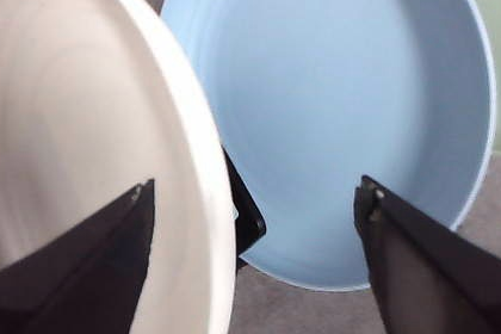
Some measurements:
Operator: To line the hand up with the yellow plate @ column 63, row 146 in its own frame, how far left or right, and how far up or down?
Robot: Shift 0.084 m to the left and 0.036 m down.
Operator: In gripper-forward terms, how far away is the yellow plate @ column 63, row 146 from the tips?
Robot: 0.098 m or so.
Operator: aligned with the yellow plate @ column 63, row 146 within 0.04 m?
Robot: No
